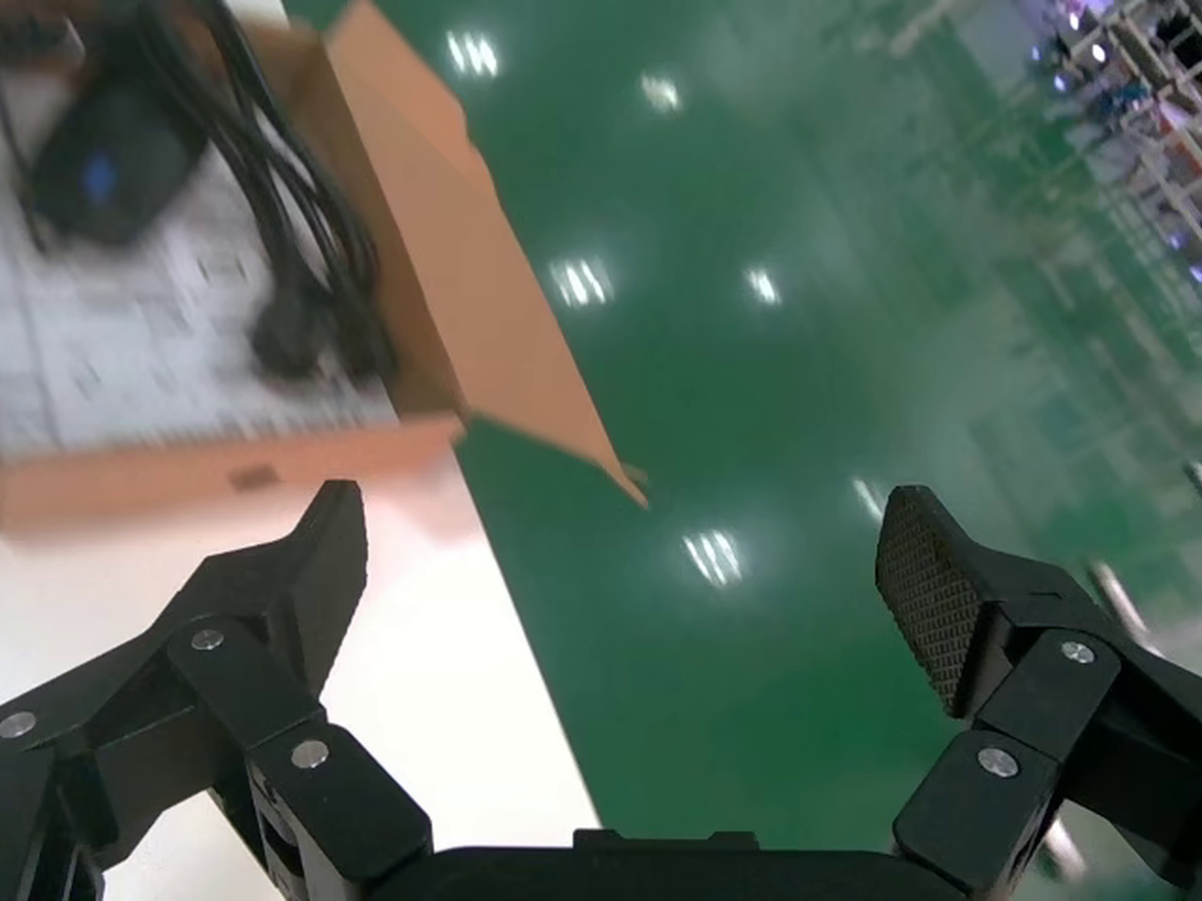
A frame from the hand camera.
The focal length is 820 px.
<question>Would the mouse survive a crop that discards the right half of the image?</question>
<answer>yes</answer>
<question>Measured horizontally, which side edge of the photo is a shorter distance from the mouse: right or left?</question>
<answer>left</answer>
